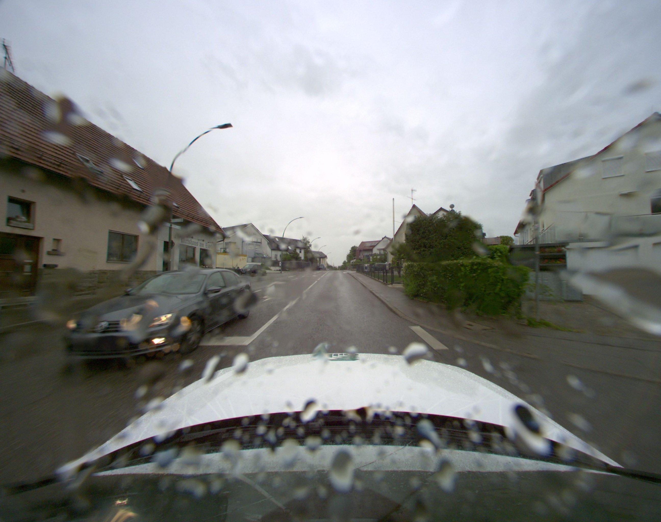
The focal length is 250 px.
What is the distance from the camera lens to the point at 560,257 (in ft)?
33.2

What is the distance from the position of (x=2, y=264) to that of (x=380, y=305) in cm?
1287

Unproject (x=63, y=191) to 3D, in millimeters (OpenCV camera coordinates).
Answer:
(-11066, -2736, 10075)

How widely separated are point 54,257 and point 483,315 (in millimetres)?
15306

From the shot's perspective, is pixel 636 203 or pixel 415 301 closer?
pixel 415 301

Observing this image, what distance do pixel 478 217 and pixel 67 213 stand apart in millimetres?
18054

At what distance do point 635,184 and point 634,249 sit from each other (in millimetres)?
7040

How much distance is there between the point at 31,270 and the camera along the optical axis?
918 centimetres

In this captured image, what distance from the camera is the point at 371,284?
15207 millimetres

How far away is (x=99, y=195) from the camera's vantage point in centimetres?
1159

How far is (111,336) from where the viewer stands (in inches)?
144

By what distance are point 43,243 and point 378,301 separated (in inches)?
509

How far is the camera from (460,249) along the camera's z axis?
11132 millimetres

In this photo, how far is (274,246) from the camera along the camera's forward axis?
77257mm

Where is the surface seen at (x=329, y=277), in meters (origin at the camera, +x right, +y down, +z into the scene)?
(-0.53, 1.81, 25.08)

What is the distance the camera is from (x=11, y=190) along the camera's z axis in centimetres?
847

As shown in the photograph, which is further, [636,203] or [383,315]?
[636,203]

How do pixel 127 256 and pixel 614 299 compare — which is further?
pixel 127 256

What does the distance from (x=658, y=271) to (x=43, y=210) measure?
25.0 m

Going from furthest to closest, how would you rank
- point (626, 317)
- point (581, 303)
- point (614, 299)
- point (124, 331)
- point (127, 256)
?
point (127, 256) > point (614, 299) > point (581, 303) > point (626, 317) > point (124, 331)

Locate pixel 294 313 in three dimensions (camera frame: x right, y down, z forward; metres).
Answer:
(-1.19, 1.58, 7.31)

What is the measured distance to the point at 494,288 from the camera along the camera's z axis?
20.2 feet

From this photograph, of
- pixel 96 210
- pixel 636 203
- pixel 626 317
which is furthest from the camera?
pixel 636 203
